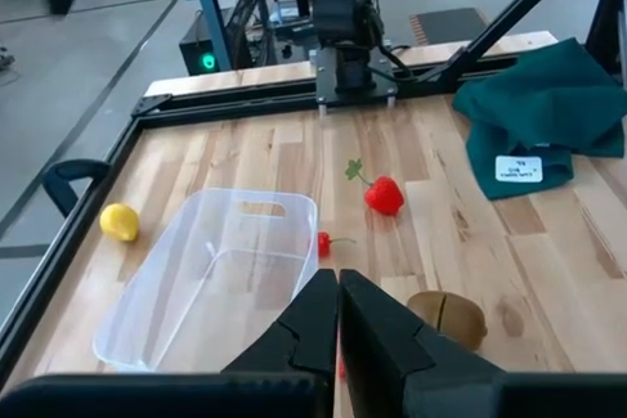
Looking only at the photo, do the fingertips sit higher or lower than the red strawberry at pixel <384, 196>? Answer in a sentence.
The fingertips are lower in the photo.
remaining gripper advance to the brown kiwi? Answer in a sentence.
Looking down the gripper's axis, the fingertips are behind the brown kiwi by 20 cm.
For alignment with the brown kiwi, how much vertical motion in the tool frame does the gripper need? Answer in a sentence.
The up/down move of the end effector in its own frame that lines it up with the brown kiwi is 13 cm down.
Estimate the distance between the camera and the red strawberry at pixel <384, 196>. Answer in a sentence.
From where the picture was taken, the red strawberry at pixel <384, 196> is about 47 cm away.
